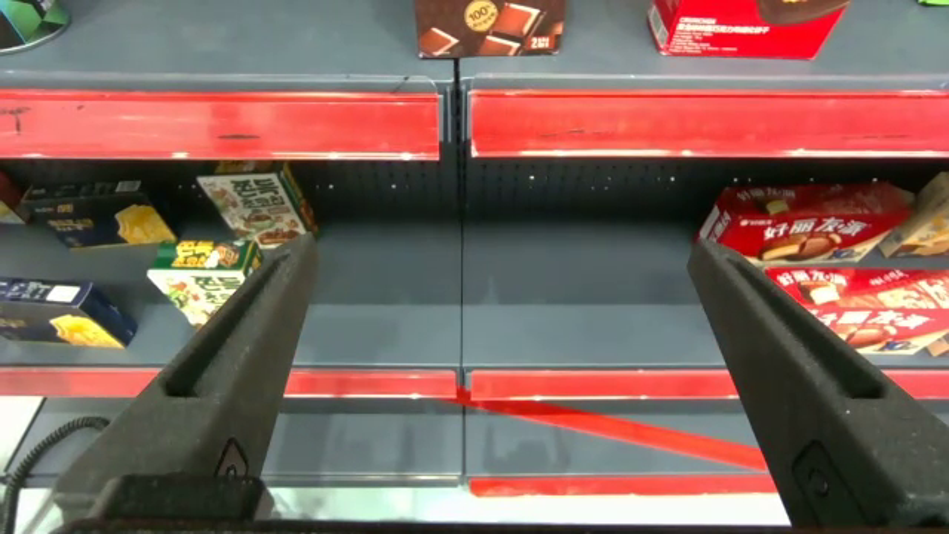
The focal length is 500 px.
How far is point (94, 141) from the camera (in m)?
0.307
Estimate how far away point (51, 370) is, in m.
0.640
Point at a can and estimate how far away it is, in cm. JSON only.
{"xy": [31, 27], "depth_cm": 32.2}
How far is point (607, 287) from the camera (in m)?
0.728
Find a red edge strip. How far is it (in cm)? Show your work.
Location: (116, 125)
Opposite edges: (219, 158), (220, 94)
Apparent span = √((220 - 219)² + (158 - 94)²) = 64 px
Real span ≈ 3.9 cm
Distance = focal length × real span / apparent span = 500 × 3.9 / 64 = 30.5 cm
